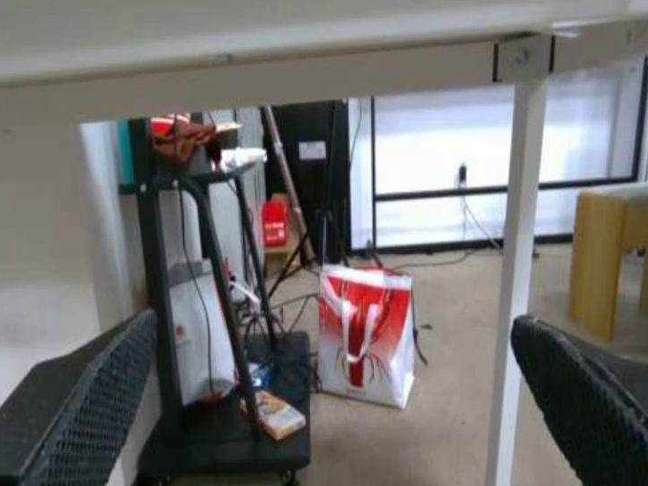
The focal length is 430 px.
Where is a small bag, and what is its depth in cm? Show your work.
Pixel: (366, 359)
Edges: (320, 335), (413, 337)
Size in the image = √((413 − 320)² + (337 − 335)²) = 93 px
Real size ≈ 29.4 cm
Depth = focal length × real size ÷ size in the image = 430 × 29.4 ÷ 93 = 135.9 cm
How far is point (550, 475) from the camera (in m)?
1.052
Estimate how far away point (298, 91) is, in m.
0.665
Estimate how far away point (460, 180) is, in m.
2.906
